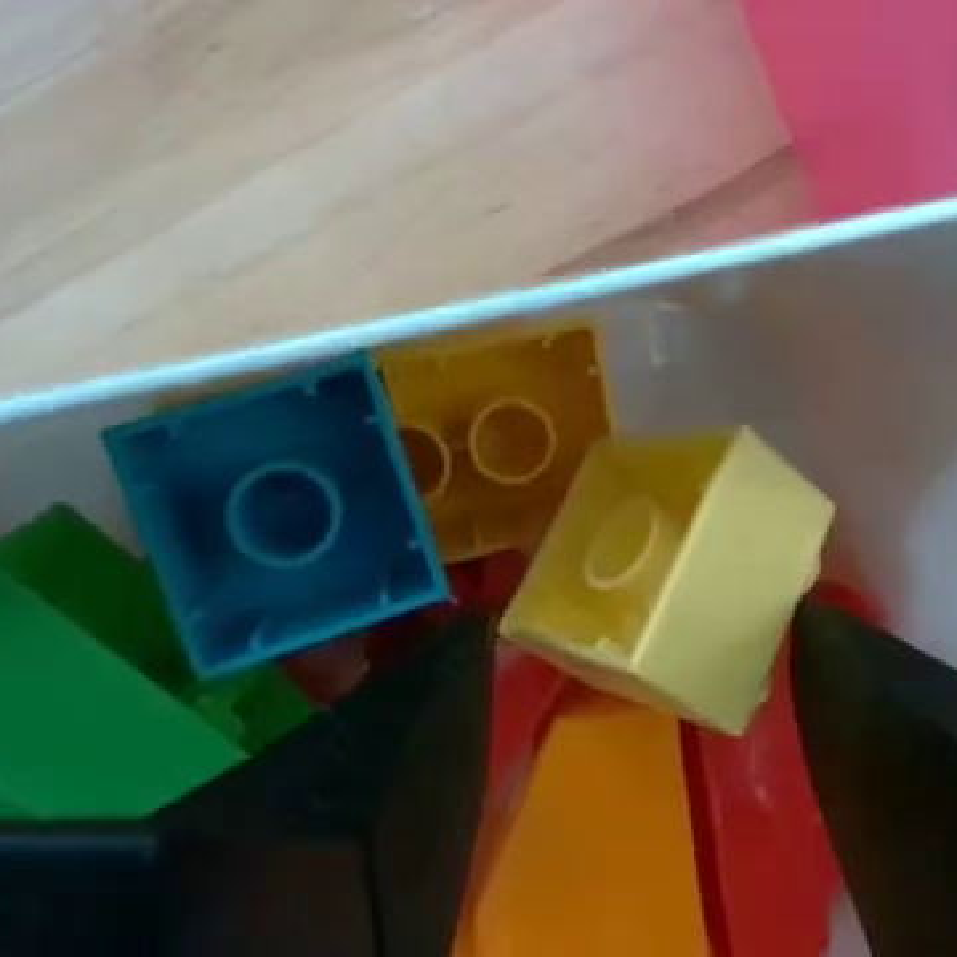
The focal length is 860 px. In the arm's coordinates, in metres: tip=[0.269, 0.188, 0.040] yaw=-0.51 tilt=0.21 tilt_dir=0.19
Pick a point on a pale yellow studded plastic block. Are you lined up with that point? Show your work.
Pale yellow studded plastic block: at (668, 578)
Spot straight below the gripper: (650, 637)
Gap right in the image ~ 0.000 m
Gap up in the image ~ 0.010 m
Image right, in the arm's axes = (cos(yaw), sin(yaw)) = (cos(-0.51), sin(-0.51)) = (0.873, -0.488)
Image up, in the arm's axes = (-sin(yaw), cos(yaw)) = (0.488, 0.873)
Move = gap right * image right + gap up * image up = 0.000 * (0.873, -0.488) + 0.010 * (0.488, 0.873) = (0.005, 0.009) m
Goal = tip + move = (0.269, 0.188) + (0.005, 0.009) = (0.274, 0.197) m
Distance to move = sqrt(0.005**2 + 0.009**2) = 0.010 m
Lined up (within 0.02 m)? 0.010 < 0.02, so yes
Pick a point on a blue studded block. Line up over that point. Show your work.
Blue studded block: at (277, 514)
Spot straight below the gripper: (650, 637)
Gap right in the image ~ -0.046 m
Gap up in the image ~ 0.016 m
Image right, in the arm's axes = (cos(yaw), sin(yaw)) = (cos(-0.51), sin(-0.51)) = (0.873, -0.488)
Image up, in the arm's axes = (-sin(yaw), cos(yaw)) = (0.488, 0.873)
Move = gap right * image right + gap up * image up = -0.046 * (0.873, -0.488) + 0.016 * (0.488, 0.873) = (-0.032, 0.036) m
Goal = tip + move = (0.269, 0.188) + (-0.032, 0.036) = (0.237, 0.224) m
Distance to move = sqrt((-0.032)**2 + 0.036**2) = 0.048 m
Lined up before moving (within 0.02 m)? 0.048 >= 0.02, so no
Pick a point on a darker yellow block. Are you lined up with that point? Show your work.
Darker yellow block: at (490, 431)
Spot straight below the gripper: (650, 637)
Gap right in the image ~ -0.018 m
Gap up in the image ~ 0.022 m
Image right, in the arm's axes = (cos(yaw), sin(yaw)) = (cos(-0.51), sin(-0.51)) = (0.873, -0.488)
Image up, in the arm's axes = (-sin(yaw), cos(yaw)) = (0.488, 0.873)
Move = gap right * image right + gap up * image up = -0.018 * (0.873, -0.488) + 0.022 * (0.488, 0.873) = (-0.005, 0.028) m
Goal = tip + move = (0.269, 0.188) + (-0.005, 0.028) = (0.264, 0.216) m
Distance to move = sqrt((-0.005)**2 + 0.028**2) = 0.028 m
Lined up (within 0.02 m)? 0.028 >= 0.02, so no
